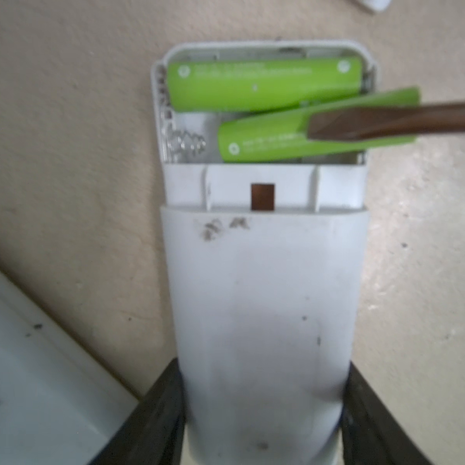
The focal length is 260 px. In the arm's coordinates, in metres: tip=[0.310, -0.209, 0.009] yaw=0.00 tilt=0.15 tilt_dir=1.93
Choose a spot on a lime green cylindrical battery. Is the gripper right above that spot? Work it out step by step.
Lime green cylindrical battery: at (264, 140)
Where the gripper would land: (257, 375)
Offset right in the image ≈ 0.003 m
Offset up in the image ≈ 0.076 m
Image right, in the arm's axes = (cos(yaw), sin(yaw)) = (cos(0.00), sin(0.00)) = (1.000, 0.000)
Image up, in the arm's axes = (-sin(yaw), cos(yaw)) = (0.000, 1.000)
Move = offset right × image right + offset up × image up = 0.003 × (1.000, 0.000) + 0.076 × (0.000, 1.000) = (0.003, 0.076) m
Target = tip + move = (0.310, -0.209) + (0.003, 0.076) = (0.313, -0.133) m
Length of the move = √(0.003² + 0.076²) = 0.076 m
Lined up (within 0.02 m)? 0.076 ≥ 0.02, so no
